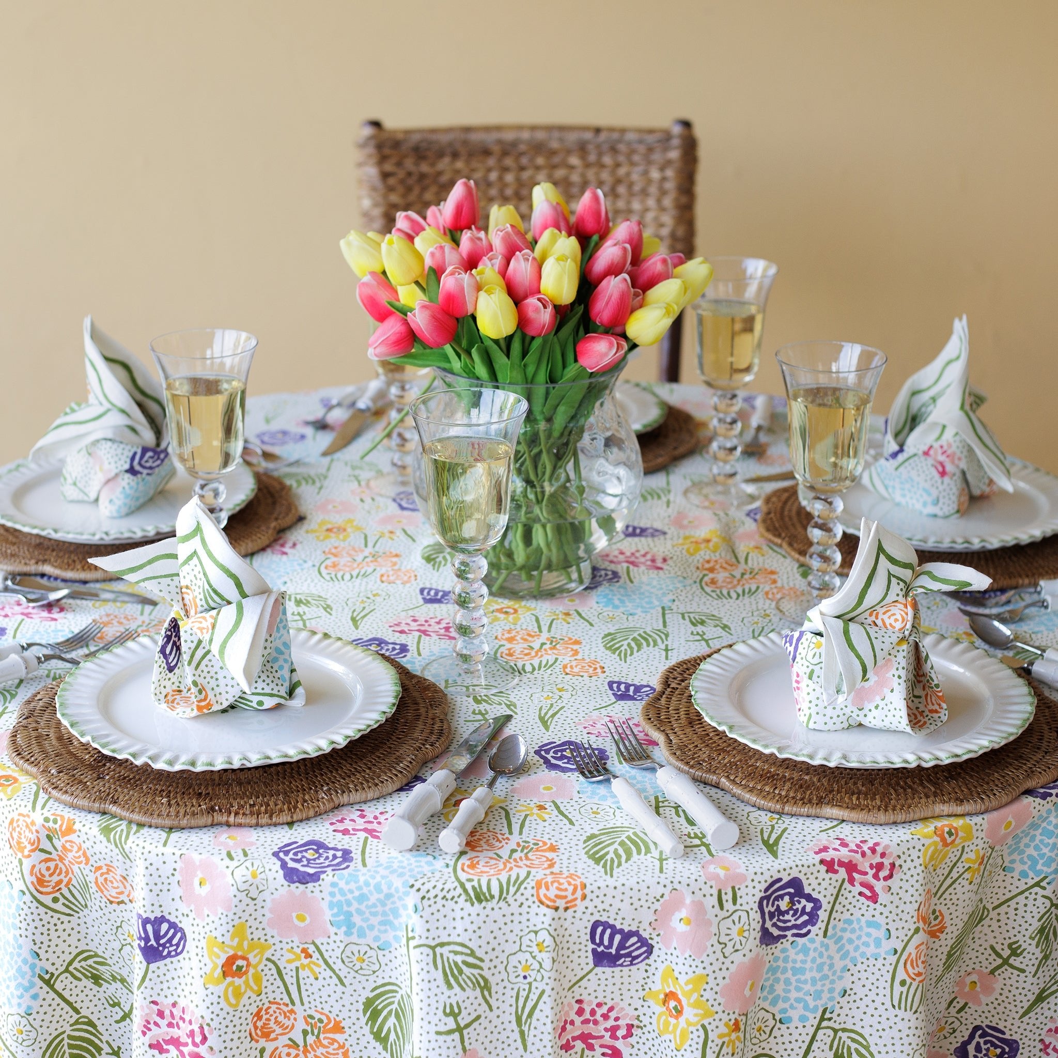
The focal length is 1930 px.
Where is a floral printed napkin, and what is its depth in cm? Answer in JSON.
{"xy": [212, 622], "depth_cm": 163.8}
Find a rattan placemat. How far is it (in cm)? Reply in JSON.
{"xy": [233, 785], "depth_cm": 157.3}
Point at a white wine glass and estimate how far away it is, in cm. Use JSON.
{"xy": [468, 515], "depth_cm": 170.2}
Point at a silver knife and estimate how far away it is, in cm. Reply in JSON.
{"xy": [438, 787], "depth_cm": 155.9}
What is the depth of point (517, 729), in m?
1.690
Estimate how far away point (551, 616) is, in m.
1.918
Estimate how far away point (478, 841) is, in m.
1.529
